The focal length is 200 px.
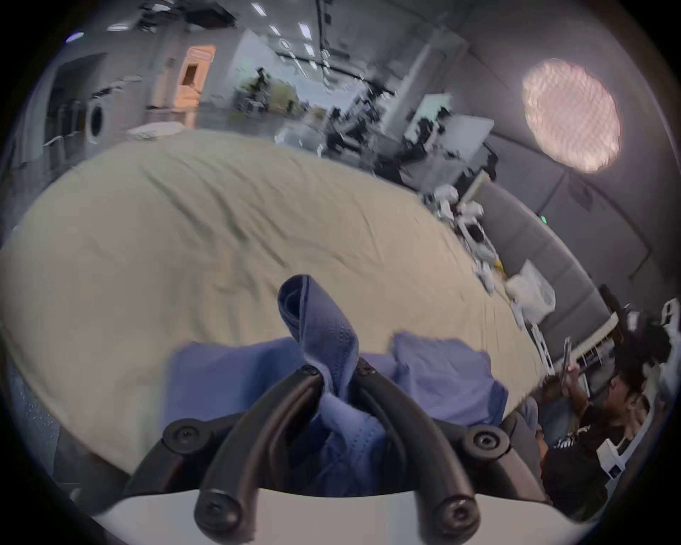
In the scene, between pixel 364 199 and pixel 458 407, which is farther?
pixel 364 199

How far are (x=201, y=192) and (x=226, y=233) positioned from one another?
0.16 metres

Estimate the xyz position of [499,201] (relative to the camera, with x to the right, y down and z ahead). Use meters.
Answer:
(0.932, -0.426, 0.896)

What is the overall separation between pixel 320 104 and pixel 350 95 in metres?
0.97

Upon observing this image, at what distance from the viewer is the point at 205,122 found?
8.825 ft

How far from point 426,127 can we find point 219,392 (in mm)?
3096

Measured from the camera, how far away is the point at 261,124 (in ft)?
11.70

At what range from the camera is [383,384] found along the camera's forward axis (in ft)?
0.24

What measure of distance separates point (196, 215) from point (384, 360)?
0.38 m

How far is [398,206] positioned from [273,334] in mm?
711

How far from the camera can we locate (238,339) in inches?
7.53

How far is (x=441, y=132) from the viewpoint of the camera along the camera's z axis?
1.96 m

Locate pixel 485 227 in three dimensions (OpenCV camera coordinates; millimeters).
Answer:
(854, -273, 973)

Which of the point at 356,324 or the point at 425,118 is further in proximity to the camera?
the point at 425,118

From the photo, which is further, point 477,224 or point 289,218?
point 477,224

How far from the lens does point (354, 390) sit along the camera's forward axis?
7.9cm

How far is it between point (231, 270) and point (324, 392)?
22.6cm

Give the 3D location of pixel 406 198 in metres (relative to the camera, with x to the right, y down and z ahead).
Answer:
(0.328, -0.378, 0.933)

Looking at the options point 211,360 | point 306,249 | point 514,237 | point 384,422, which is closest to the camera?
point 384,422

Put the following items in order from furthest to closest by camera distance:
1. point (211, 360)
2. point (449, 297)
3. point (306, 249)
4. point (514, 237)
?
point (514, 237) → point (449, 297) → point (306, 249) → point (211, 360)

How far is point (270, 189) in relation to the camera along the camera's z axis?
44.4 centimetres

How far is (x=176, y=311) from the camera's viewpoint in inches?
6.89

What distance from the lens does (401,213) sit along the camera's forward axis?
0.70 meters
